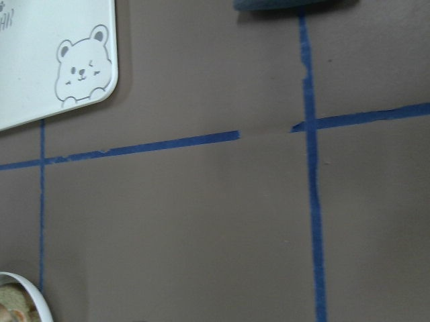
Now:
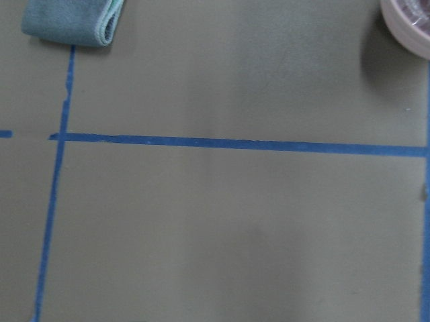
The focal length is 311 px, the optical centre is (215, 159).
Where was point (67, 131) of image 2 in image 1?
[317, 116]
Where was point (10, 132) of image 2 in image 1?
[236, 133]
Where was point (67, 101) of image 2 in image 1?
[308, 79]
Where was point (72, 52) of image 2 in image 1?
[301, 17]
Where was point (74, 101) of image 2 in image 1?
[318, 77]
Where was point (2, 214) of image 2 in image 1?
[247, 232]
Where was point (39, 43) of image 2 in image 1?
[252, 19]
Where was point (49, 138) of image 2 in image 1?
[292, 130]
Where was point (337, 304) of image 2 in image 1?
out of view
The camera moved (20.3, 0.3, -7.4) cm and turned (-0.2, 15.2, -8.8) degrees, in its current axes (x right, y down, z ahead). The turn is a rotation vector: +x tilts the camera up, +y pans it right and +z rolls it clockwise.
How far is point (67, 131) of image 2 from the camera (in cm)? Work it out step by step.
In image 1: (317, 116)
Lens distortion: small
Corrected for the turn = (317, 116) rotated by (0.2, -15.2, 8.8) degrees = (236, 126)
Parallax in x = 236 − 67 = 169 px
Pixels from centre = 236 − 215 = 21 px
Depth = (focal length × move right − pixels from centre × move ahead) / parallax = (311 × 20.3 − 21 × (-7.4)) / 169 = (6313.3 − (-155.4)) / 169 = 6468.7 / 169 = 38.3 cm
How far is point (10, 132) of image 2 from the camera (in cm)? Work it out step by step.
In image 1: (236, 133)
Lens distortion: small
Corrected for the turn = (236, 133) rotated by (0.2, -15.2, 8.8) degrees = (157, 129)
Parallax in x = 157 − 10 = 147 px
Pixels from centre = 157 − 215 = -58 px
Depth = (focal length × move right − pixels from centre × move ahead) / parallax = (311 × 20.3 − (-58) × (-7.4)) / 147 = (6313.3 − 429.2) / 147 = 5884.1 / 147 = 40.0 cm
